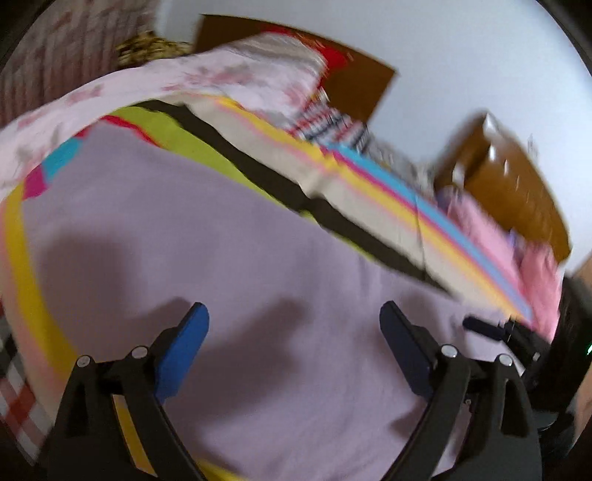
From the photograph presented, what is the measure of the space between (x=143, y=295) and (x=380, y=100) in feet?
5.039

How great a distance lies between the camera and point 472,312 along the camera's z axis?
232 millimetres

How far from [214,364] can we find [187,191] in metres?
0.127

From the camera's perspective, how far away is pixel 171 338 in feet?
0.255

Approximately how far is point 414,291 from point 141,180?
27.0 cm

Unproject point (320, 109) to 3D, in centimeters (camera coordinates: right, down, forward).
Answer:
(14.9, -78.3, 115.4)

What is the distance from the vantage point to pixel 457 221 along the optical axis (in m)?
0.960

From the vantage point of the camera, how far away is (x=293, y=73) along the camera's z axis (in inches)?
32.37

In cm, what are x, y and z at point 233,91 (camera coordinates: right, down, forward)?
(-22.5, -55.8, 67.9)

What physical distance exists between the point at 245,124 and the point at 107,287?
29.3 cm

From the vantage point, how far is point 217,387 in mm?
104

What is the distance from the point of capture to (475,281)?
0.322 metres

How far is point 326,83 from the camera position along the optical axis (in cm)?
117.3

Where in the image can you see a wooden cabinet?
[518,185]

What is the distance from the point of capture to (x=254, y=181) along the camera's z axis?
0.231 metres

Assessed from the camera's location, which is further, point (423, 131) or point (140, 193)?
point (423, 131)

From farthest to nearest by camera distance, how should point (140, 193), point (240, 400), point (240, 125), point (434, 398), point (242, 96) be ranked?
point (242, 96) > point (240, 125) > point (140, 193) > point (240, 400) > point (434, 398)

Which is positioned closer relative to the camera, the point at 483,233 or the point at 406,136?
the point at 483,233
